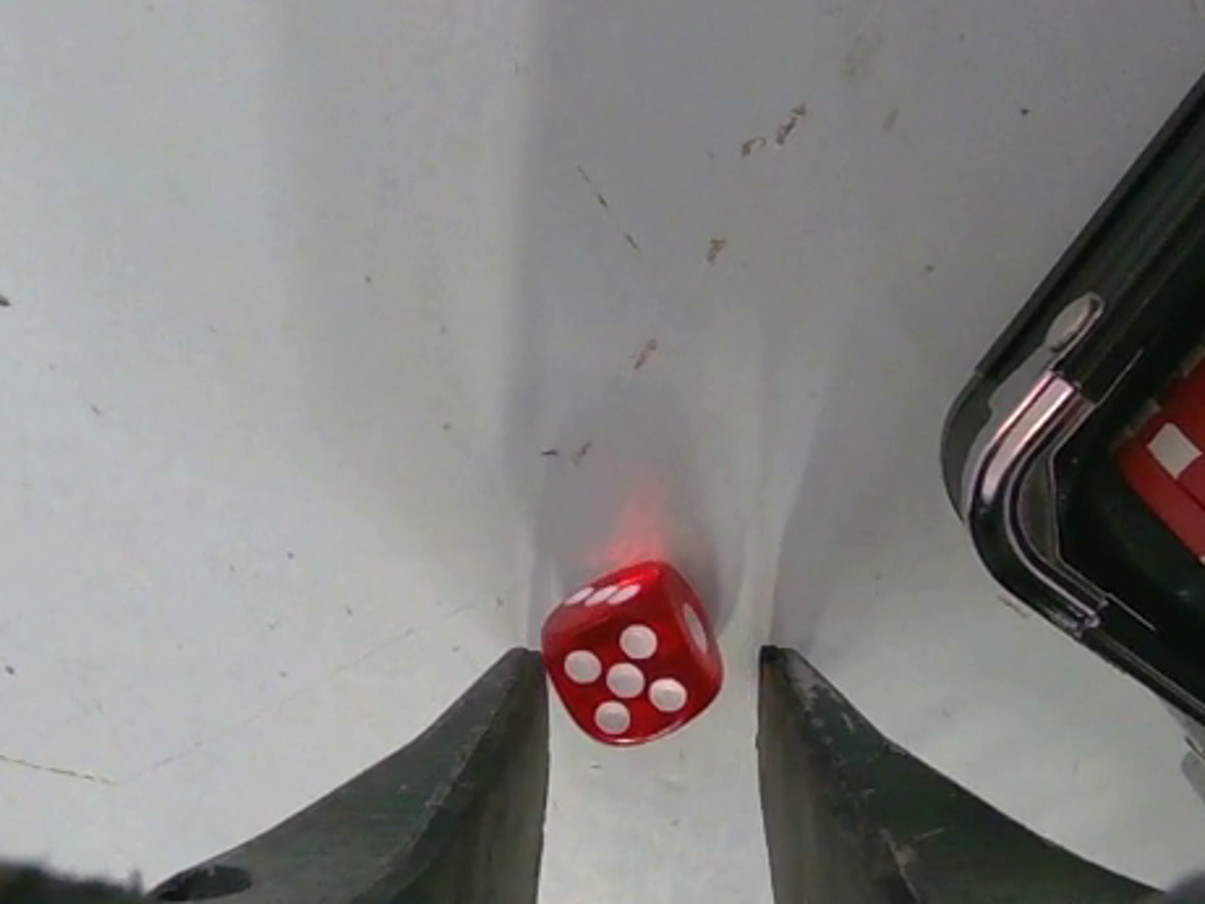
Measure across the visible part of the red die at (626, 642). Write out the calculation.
Real size ≈ 2.2 cm
Endpoints: (601, 578), (663, 733)
Size in the image = sqrt((663 - 601)^2 + (733 - 578)^2) = 167 px
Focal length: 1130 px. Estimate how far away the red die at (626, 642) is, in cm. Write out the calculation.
Depth = focal length * real size / size in the image = 1130 * 2.2 / 167 = 14.9 cm
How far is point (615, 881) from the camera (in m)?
0.16
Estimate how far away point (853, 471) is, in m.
0.14
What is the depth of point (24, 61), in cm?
13.6
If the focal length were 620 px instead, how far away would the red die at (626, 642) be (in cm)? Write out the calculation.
Depth = focal length * real size / size in the image = 620 * 2.2 / 167 = 8.2 cm
